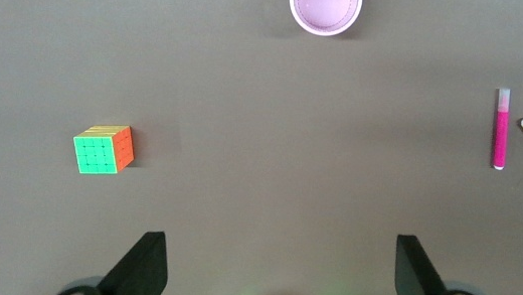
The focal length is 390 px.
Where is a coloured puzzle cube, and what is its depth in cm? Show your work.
Pixel: (105, 147)
Opposite edges: (103, 126), (103, 173)
Size in the image = 173 - 126 = 47 px
True size ≈ 7.5 cm
Distance = focal length × true size / size in the image = 390 × 7.5 / 47 = 62.2 cm
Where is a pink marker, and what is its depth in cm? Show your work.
Pixel: (505, 92)
Opposite edges: (498, 169), (505, 89)
Size in the image = √((505 - 498)² + (169 - 89)²) = 80 px
True size ≈ 13.0 cm
Distance = focal length × true size / size in the image = 390 × 13.0 / 80 = 63.4 cm
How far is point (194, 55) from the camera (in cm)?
60.2
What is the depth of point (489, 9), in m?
0.572
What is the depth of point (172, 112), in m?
0.627
